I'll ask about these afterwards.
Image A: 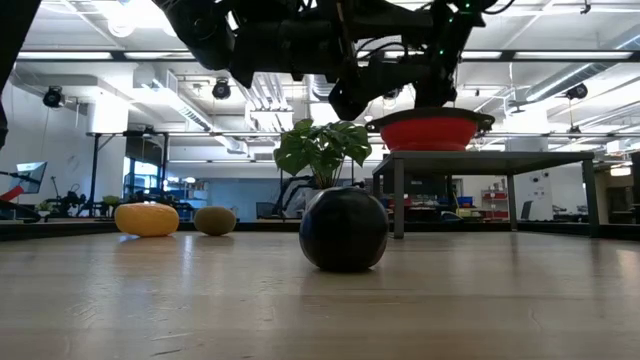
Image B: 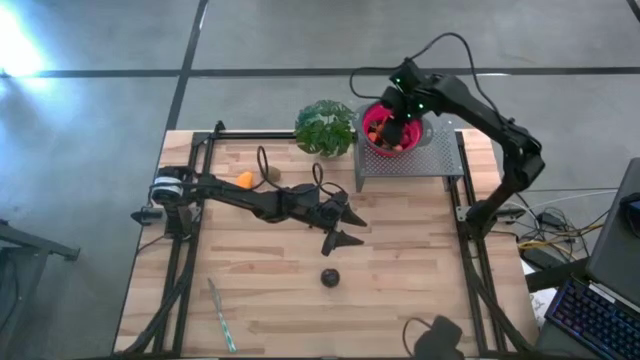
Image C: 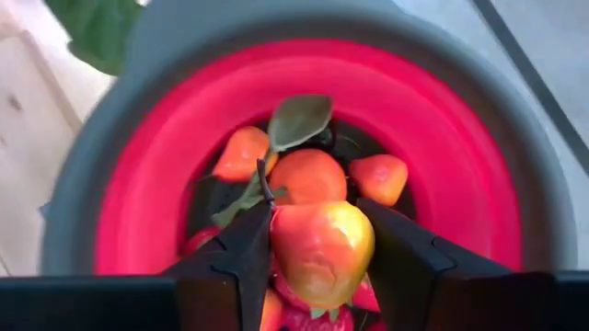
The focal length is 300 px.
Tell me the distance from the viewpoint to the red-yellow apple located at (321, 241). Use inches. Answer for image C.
The depth is 3.2in.
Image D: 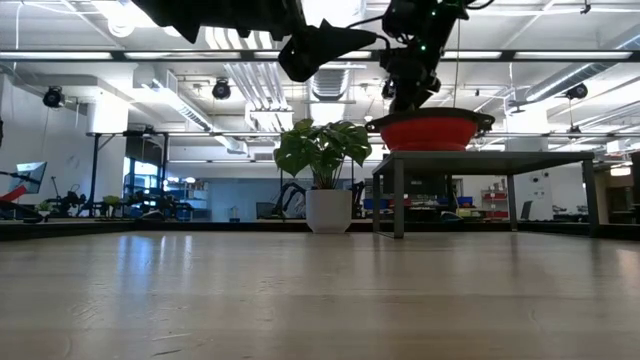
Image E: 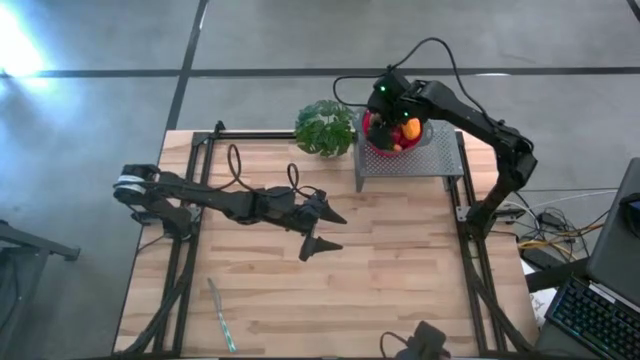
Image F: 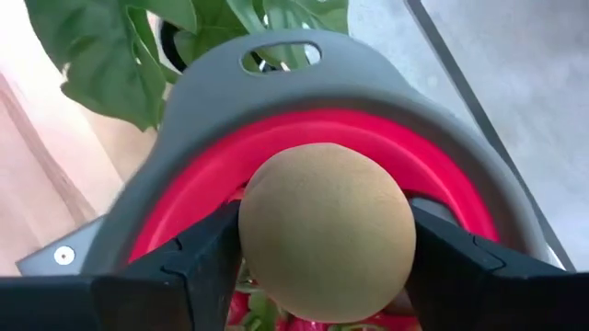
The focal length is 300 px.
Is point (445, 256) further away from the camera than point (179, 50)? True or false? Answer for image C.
false
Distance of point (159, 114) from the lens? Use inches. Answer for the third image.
I'd estimate 4.9in.
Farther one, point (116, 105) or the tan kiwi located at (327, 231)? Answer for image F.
Point (116, 105), I'd say.
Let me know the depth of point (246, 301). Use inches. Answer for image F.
Maybe 6.1in.
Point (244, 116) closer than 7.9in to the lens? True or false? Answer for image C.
true
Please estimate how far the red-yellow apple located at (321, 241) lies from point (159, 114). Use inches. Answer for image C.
My estimate is 3.4in.
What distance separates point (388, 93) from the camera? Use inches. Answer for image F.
Somewhere near 5.2in.
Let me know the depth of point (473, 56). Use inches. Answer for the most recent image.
About 60.4in from the camera.
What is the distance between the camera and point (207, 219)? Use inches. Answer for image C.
That's 6.8in.
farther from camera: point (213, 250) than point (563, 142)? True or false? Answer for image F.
false
